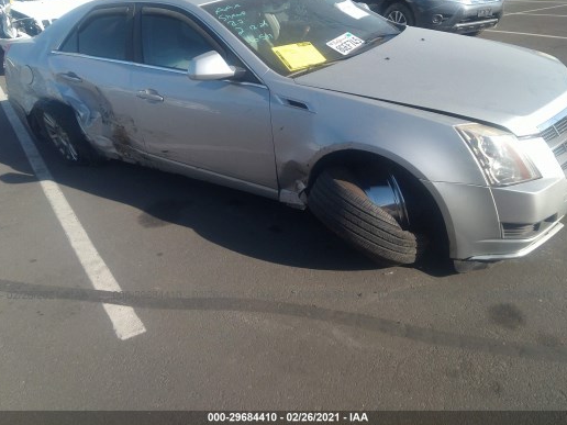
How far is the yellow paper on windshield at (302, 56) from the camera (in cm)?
346.4
